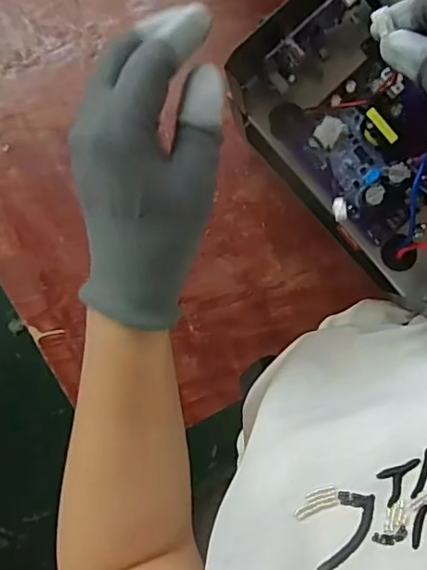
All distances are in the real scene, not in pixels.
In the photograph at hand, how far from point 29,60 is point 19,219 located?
147mm

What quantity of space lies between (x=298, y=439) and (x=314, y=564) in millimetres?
61

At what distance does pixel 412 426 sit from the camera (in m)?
0.234

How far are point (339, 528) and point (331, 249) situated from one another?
357 millimetres

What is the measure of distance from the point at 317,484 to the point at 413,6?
0.261m

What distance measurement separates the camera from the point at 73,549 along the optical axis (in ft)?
1.107

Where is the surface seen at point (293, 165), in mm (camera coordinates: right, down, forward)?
(62, -84, 404)

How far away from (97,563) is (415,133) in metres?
0.343

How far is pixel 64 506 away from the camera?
0.342 metres

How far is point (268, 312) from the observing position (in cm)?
54.0

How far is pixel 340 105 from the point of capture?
37.3cm

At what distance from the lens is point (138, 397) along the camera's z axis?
315 millimetres

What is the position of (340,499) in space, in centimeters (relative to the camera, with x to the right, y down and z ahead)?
(5.6, 9.3, 22.4)

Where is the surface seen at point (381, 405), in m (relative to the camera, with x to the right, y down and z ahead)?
(0.085, 0.061, 0.258)

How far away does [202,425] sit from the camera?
1.754ft

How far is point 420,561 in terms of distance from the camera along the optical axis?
194 millimetres

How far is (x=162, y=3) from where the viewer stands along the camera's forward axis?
1.834 ft
